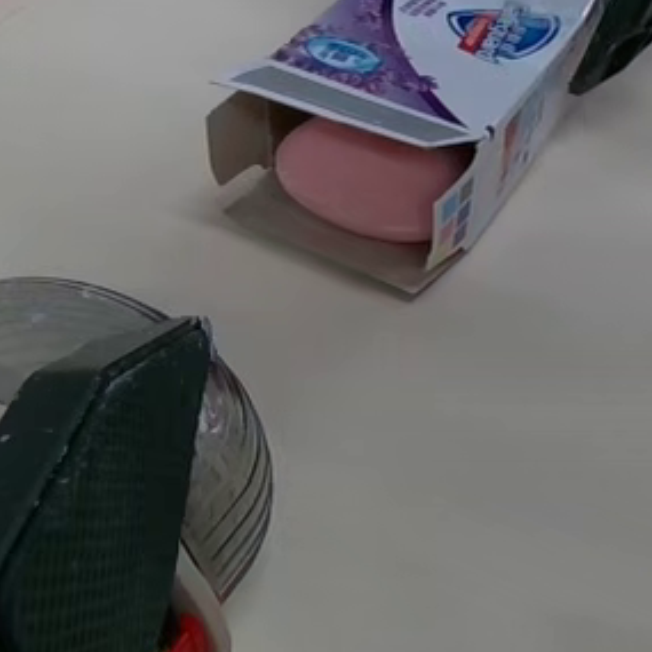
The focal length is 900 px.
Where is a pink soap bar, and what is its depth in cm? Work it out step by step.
Location: (374, 184)
Edges: (357, 232), (377, 136)
Size in the image = sqrt((377 - 357)**2 + (232 - 136)**2) = 98 px
Real size ~ 2.2 cm
Depth = focal length * real size / size in the image = 900 * 2.2 / 98 = 20.2 cm
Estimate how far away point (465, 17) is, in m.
0.229
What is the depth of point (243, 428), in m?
0.137
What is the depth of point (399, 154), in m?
0.198
